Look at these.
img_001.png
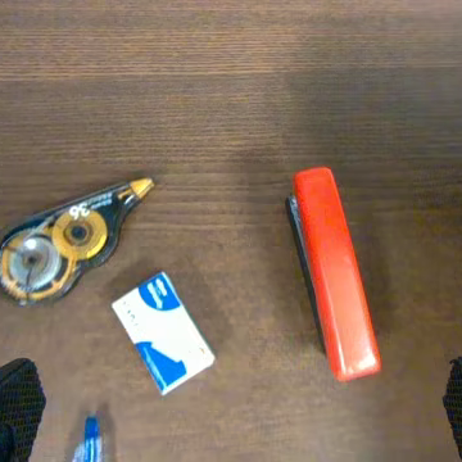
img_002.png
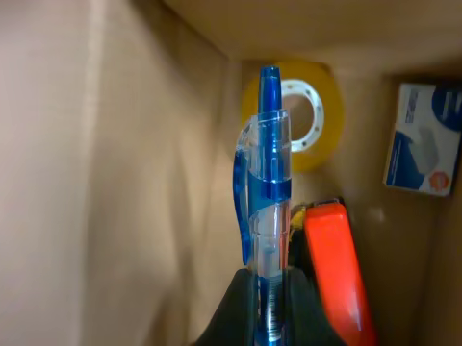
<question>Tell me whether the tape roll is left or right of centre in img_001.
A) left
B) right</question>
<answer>A) left</answer>
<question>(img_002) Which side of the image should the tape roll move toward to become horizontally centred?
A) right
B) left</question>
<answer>B) left</answer>
